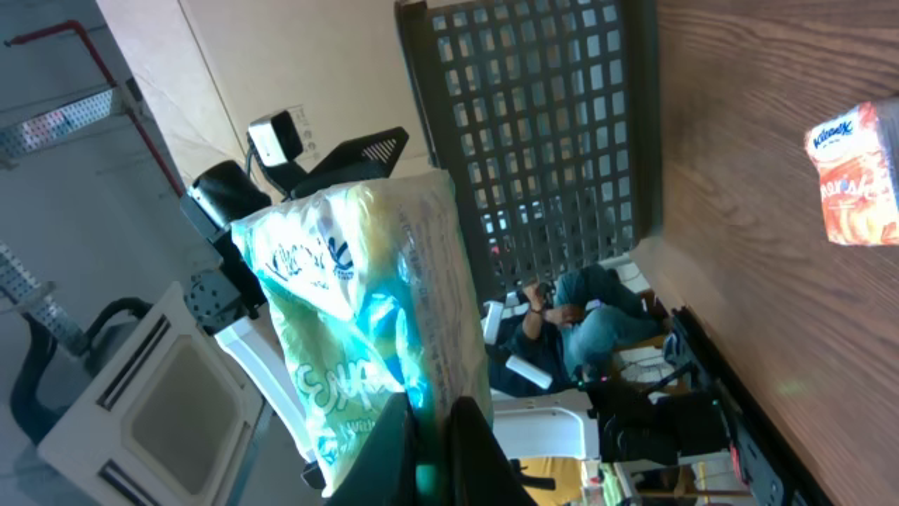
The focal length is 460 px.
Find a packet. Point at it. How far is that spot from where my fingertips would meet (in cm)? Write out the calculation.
Where the fingertips would meet: pixel (444, 418), depth ≈ 9.5 cm
Packet: pixel (850, 142), depth ≈ 24.5 cm
Ahead = object depth - fingertip depth = 24.5 - 9.5 = 15.0 cm
Right of the fingertips ≈ 22.0 cm
Down from the fingertips ≈ -9.4 cm
Distance = sqrt(ahead^2 + right^2 + down^2) = sqrt(15.0^2 + 22.0^2 + (-9.4)^2) = 28.2 cm
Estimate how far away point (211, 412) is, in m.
3.577
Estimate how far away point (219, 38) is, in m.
0.948
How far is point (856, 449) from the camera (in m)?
0.335
